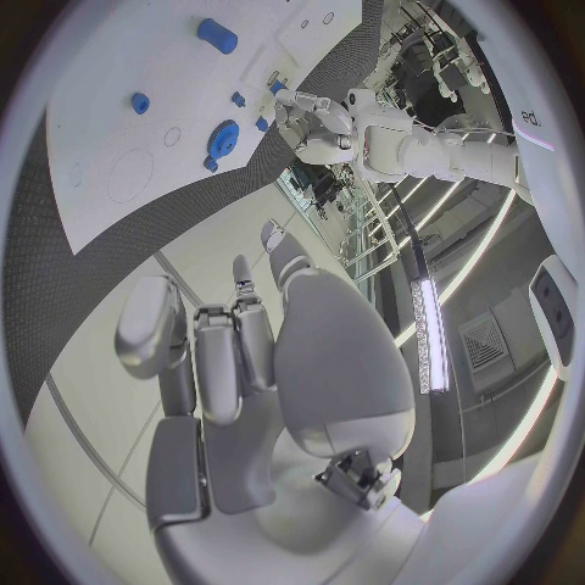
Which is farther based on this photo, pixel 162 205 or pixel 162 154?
pixel 162 205

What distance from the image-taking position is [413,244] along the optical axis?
59.4 centimetres

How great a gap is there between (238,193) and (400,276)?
3075mm

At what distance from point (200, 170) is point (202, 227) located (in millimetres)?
771

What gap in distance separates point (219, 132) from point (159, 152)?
9.9 centimetres

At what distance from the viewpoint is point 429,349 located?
1.529 feet

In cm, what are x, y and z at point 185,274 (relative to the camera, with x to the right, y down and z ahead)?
(-55.0, -7.7, 78.9)

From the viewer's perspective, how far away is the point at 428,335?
48.6cm

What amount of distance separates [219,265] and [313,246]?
0.821m

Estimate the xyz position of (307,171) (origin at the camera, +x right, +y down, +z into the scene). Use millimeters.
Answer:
(231, -1129, 1713)

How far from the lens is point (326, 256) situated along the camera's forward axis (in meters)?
1.443

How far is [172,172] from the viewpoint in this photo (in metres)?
0.188

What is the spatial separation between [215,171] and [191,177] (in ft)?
0.143

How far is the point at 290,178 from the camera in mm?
1802

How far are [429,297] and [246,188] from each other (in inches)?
30.89

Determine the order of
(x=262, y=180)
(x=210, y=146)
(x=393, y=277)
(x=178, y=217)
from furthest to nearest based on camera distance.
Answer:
(x=393, y=277)
(x=262, y=180)
(x=178, y=217)
(x=210, y=146)

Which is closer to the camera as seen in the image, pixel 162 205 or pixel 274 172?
pixel 162 205

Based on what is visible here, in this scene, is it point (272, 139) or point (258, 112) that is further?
point (272, 139)

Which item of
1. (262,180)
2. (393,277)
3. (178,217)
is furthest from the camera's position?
(393,277)

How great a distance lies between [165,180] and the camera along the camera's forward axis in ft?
0.610

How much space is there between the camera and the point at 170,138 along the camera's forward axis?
0.452ft

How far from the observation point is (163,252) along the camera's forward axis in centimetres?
72.0

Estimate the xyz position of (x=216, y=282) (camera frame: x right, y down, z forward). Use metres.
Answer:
(-0.422, -0.049, 0.920)
